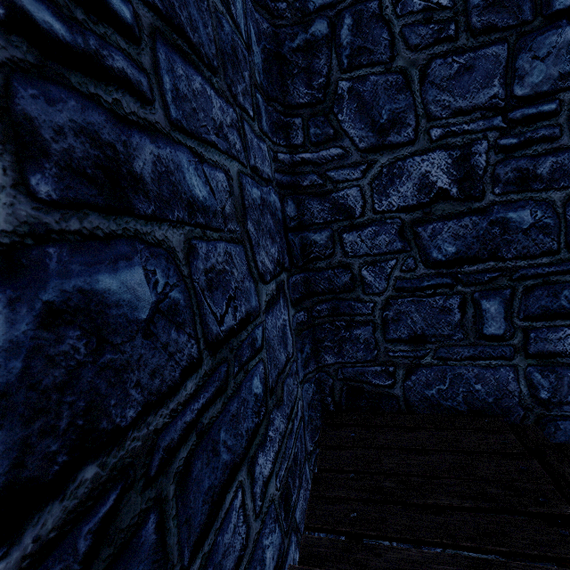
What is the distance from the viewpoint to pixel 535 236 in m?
2.82

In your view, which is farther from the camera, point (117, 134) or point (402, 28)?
point (402, 28)

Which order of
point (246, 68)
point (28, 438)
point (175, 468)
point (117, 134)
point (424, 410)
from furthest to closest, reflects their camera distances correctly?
1. point (424, 410)
2. point (246, 68)
3. point (175, 468)
4. point (117, 134)
5. point (28, 438)

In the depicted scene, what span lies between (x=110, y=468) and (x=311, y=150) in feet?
10.4

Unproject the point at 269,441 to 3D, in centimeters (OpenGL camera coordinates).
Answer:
(-11, -109, -198)

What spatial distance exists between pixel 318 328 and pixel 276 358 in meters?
1.20

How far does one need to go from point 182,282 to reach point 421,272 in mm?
2735

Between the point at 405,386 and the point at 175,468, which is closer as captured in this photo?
the point at 175,468

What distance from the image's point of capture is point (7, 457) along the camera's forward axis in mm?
571

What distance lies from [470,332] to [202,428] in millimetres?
3041

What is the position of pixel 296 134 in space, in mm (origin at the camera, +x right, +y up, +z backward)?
(121, 1631, -3098)

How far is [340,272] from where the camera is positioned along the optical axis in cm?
333

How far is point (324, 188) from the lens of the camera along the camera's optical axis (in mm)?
3207

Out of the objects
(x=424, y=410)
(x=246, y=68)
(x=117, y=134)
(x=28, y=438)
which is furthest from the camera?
(x=424, y=410)

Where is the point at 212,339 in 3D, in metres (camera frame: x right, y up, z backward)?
(-0.35, -0.26, -1.38)

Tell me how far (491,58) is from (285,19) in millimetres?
2035

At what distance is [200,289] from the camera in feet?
4.33

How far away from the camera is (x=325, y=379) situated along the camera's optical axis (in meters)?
3.52

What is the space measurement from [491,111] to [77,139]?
3.44 m

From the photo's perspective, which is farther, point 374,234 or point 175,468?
point 374,234

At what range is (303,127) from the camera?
310cm

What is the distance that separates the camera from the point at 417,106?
286 cm

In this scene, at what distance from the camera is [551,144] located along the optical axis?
105 inches
